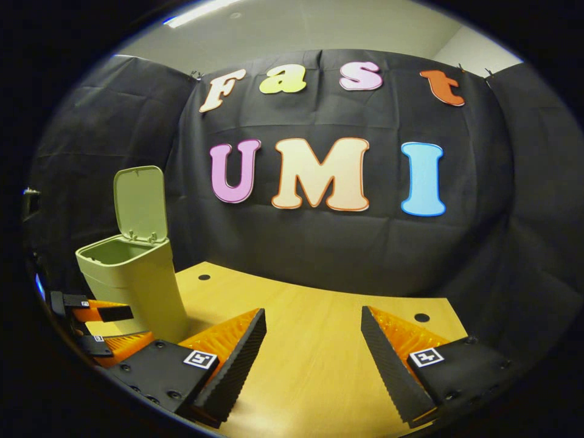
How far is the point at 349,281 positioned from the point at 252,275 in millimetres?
394

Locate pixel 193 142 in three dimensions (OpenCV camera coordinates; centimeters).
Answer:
(-56.1, -50.2, 95.7)

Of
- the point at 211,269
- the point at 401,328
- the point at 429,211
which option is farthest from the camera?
the point at 211,269

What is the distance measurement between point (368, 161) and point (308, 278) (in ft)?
1.722

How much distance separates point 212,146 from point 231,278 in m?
0.709

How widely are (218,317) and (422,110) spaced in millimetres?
1074

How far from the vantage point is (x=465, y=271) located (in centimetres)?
50.1

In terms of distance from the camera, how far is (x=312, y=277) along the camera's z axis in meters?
0.708

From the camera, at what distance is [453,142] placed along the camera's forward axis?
1.630 feet

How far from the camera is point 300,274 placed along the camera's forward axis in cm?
72.6

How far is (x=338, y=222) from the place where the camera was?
65.4 cm

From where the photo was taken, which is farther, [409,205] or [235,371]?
[409,205]

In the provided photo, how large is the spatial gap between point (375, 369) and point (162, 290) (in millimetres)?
492

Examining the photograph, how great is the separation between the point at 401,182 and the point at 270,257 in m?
0.570

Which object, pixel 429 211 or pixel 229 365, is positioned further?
pixel 429 211

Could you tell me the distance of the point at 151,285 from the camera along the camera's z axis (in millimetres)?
293

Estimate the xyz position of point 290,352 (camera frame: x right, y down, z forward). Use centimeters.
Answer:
(-1.1, 33.9, 35.9)

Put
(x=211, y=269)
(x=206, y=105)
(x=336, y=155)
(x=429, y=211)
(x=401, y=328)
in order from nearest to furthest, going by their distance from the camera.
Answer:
(x=401, y=328) → (x=429, y=211) → (x=336, y=155) → (x=211, y=269) → (x=206, y=105)

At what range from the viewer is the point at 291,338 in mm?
412

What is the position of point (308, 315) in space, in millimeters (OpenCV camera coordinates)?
(43, 316, 519)

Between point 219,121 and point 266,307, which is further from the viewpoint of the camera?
point 219,121

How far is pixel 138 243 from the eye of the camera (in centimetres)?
36.6

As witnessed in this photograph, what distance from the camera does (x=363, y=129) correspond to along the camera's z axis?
0.628 meters
